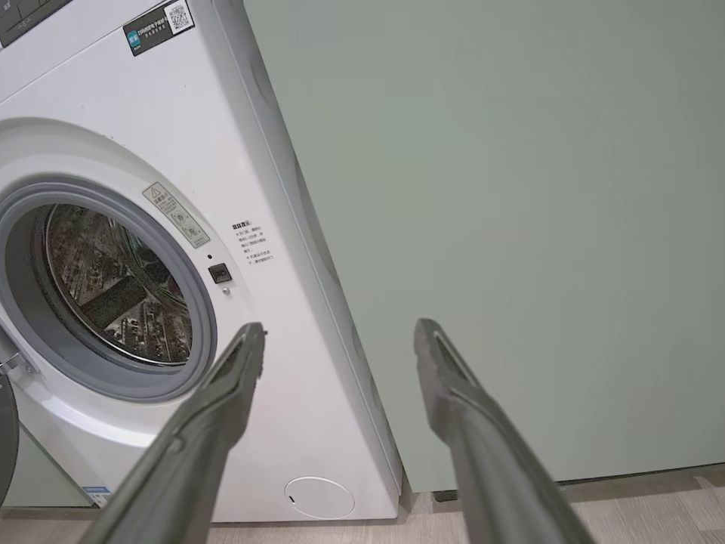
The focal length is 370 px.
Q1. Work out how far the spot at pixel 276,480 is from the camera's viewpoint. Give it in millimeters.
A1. Around 563 millimeters.

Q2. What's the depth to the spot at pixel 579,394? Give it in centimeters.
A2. The spot at pixel 579,394 sits about 44.0 centimeters away.

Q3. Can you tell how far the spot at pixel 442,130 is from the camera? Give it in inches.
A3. Close to 12.8 inches.

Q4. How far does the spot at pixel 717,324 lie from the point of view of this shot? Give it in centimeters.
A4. 38.9 centimeters.

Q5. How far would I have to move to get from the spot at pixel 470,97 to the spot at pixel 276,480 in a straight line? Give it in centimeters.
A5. Somewhere around 57.8 centimeters.

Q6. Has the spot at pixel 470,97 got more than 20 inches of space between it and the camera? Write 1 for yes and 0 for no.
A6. 0

